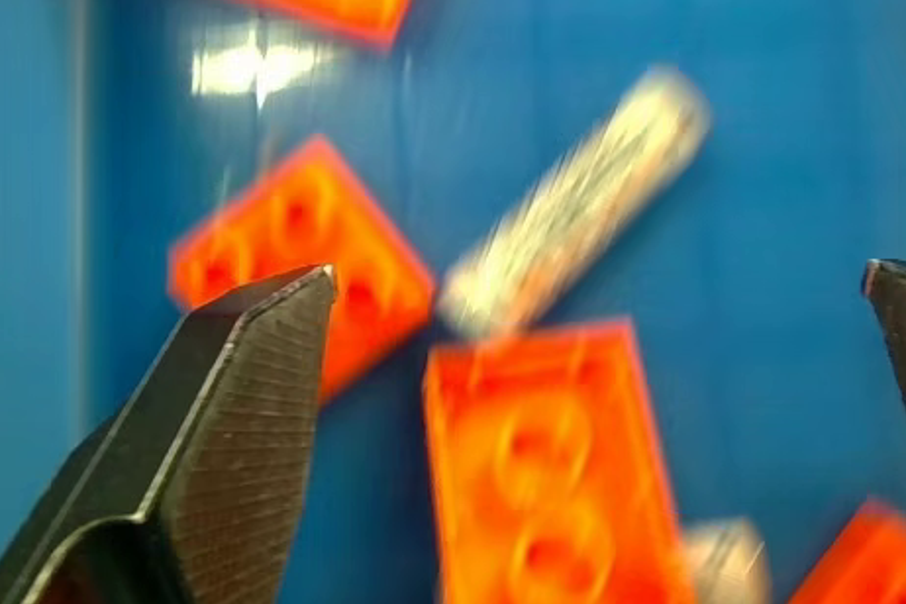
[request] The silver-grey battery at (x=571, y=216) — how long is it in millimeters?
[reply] 60 mm
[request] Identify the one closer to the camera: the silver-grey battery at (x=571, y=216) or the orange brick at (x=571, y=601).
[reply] The orange brick
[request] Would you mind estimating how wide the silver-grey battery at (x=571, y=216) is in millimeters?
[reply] 16 mm
